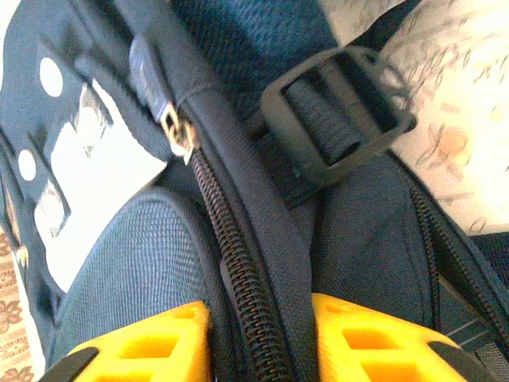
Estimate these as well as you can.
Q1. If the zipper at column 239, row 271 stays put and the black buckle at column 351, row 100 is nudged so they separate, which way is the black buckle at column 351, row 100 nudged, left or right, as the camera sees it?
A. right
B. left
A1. A.

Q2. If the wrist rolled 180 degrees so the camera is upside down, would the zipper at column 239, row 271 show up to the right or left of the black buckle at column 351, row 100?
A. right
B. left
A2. A.

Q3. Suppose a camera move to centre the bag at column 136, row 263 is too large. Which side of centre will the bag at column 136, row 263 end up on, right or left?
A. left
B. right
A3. B.

